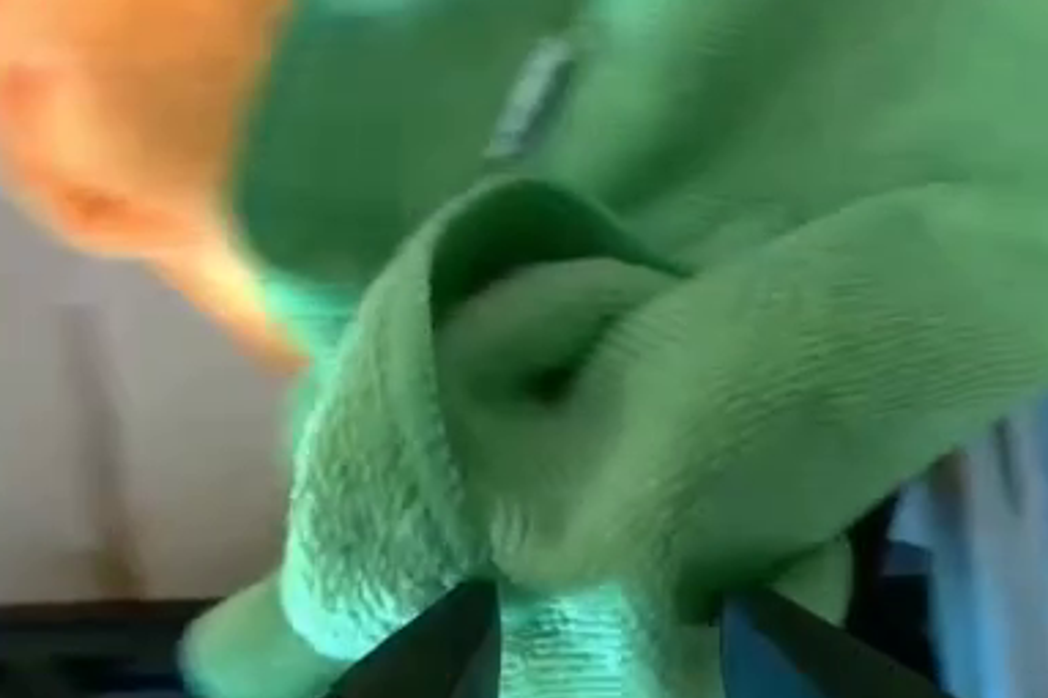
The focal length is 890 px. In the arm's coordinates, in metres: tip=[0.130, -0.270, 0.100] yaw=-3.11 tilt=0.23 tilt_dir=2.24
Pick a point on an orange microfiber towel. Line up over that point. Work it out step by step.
Orange microfiber towel: pixel (105, 58)
Going straight down, the gripper lands at: (615, 609)
Gap right in the image: about -0.066 m
Gap up in the image: about 0.059 m
Image right, in the arm's axes = (cos(yaw), sin(yaw)) = (cos(-3.11), sin(-3.11)) = (-1.000, -0.032)
Image up, in the arm's axes = (-sin(yaw), cos(yaw)) = (0.032, -1.000)
Move = gap right * image right + gap up * image up = -0.066 * (-1.000, -0.032) + 0.059 * (0.032, -1.000) = (0.068, -0.057) m
Goal = tip + move = (0.130, -0.270) + (0.068, -0.057) = (0.198, -0.327) m
Distance to move = sqrt(0.068^2 + (-0.057)^2) = 0.089 m
Lined up before the move (within 0.02 m)? 0.089 >= 0.02, so no
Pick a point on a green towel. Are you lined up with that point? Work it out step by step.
Green towel: pixel (663, 329)
Going straight down, the gripper lands at: (615, 609)
Gap right in the image: about 0.012 m
Gap up in the image: about 0.026 m
Image right, in the arm's axes = (cos(yaw), sin(yaw)) = (cos(-3.11), sin(-3.11)) = (-1.000, -0.032)
Image up, in the arm's axes = (-sin(yaw), cos(yaw)) = (0.032, -1.000)
Move = gap right * image right + gap up * image up = 0.012 * (-1.000, -0.032) + 0.026 * (0.032, -1.000) = (-0.011, -0.026) m
Goal = tip + move = (0.130, -0.270) + (-0.011, -0.026) = (0.119, -0.296) m
Distance to move = sqrt((-0.011)^2 + (-0.026)^2) = 0.028 m
Lined up (within 0.02 m)? 0.028 >= 0.02, so no
